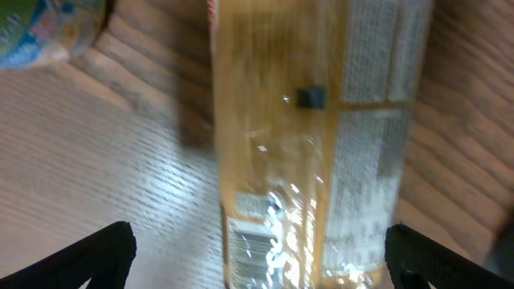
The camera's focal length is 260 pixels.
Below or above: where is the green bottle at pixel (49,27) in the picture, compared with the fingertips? above
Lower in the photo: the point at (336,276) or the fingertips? the point at (336,276)
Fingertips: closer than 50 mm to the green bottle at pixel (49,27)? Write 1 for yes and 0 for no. 0
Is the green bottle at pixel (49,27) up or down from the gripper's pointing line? up
